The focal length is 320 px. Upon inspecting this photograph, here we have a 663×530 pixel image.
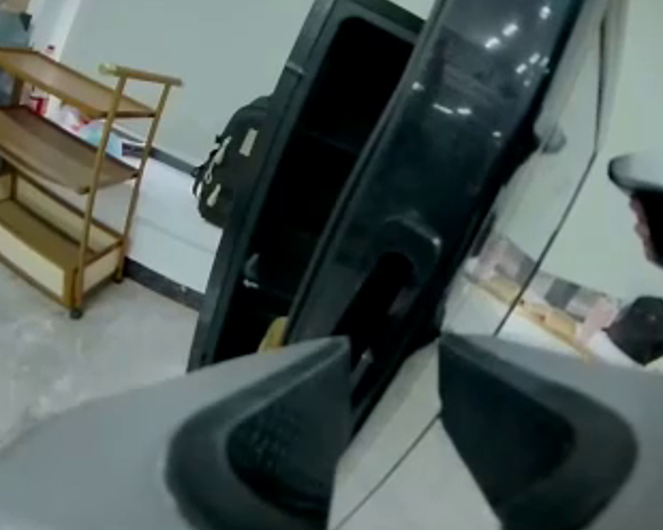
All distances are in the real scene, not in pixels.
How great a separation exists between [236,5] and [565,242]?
1808 mm

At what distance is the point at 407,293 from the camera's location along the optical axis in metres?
0.090

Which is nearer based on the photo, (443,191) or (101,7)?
(443,191)

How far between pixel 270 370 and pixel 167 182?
1424 millimetres

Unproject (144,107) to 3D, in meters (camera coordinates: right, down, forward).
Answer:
(-0.663, -0.499, 0.960)

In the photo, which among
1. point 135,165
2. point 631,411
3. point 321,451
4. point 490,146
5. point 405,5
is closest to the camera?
point 631,411

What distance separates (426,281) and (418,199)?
23 millimetres

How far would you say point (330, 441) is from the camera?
0.098 meters

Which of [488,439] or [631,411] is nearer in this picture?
[631,411]

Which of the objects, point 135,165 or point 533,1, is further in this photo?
point 135,165

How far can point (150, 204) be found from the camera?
1.181 m

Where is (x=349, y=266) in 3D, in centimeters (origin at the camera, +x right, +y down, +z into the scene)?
(0.5, 0.0, 9.7)

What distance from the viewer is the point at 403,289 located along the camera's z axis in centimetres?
9.1

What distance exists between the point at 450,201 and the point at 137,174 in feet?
4.322

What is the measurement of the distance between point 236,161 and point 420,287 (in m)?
1.044

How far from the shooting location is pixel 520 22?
5.5cm

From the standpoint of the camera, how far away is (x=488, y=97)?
65mm

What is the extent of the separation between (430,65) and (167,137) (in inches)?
58.49

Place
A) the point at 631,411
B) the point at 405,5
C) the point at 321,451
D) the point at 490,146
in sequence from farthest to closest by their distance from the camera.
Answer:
the point at 405,5, the point at 321,451, the point at 490,146, the point at 631,411

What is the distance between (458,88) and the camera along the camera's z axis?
0.219 ft

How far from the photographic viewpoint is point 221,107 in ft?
3.893

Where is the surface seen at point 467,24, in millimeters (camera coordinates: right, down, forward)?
(32, -58, 60)

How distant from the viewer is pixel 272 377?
0.250 ft
